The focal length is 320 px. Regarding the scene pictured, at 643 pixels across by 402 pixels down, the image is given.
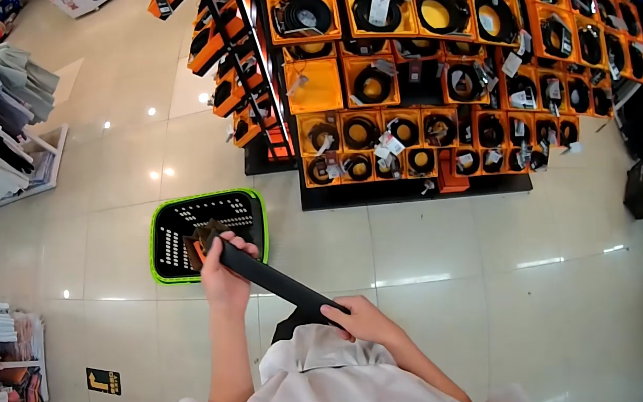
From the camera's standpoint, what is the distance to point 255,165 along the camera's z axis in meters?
1.783

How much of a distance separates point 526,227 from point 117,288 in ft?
8.216

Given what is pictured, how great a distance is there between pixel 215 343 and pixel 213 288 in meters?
0.087

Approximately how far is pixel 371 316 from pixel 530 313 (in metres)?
1.601

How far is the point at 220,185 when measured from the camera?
1.774 meters

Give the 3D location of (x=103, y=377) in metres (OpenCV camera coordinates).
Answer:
(-1.327, 1.061, 1.415)

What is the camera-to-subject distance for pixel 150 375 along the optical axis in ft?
4.808

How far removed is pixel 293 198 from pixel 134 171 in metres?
1.119

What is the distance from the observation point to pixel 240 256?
0.486 metres

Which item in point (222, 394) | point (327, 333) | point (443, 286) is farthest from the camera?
point (443, 286)

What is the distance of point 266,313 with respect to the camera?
62.78 inches

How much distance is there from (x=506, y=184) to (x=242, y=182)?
1560 mm

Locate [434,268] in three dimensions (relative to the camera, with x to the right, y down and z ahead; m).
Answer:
(0.582, 0.331, 1.553)

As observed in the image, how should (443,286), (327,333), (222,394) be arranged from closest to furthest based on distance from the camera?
1. (222,394)
2. (327,333)
3. (443,286)

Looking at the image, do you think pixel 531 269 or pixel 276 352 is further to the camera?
pixel 531 269

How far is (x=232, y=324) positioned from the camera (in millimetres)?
446

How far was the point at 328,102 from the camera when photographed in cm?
90.2

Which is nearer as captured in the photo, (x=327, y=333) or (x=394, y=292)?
(x=327, y=333)

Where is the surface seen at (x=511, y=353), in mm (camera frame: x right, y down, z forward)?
(1096, 804, 1433)

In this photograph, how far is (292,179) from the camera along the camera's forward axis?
5.934 ft

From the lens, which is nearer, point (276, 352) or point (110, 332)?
point (276, 352)

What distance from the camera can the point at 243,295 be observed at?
471 mm

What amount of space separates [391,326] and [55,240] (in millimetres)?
2364
